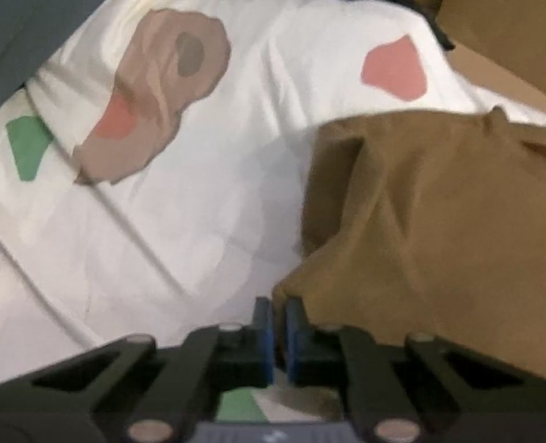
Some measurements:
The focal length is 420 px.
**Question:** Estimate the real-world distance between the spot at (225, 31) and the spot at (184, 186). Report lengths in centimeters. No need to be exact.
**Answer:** It comes to 12 cm.

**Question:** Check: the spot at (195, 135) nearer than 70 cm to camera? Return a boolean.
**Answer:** true

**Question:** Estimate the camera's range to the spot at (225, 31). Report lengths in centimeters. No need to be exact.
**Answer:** About 28 cm from the camera.

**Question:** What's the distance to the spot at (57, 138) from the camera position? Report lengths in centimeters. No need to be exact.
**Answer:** Close to 24 cm.

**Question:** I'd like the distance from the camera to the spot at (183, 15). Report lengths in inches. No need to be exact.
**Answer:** Estimated at 11 in.

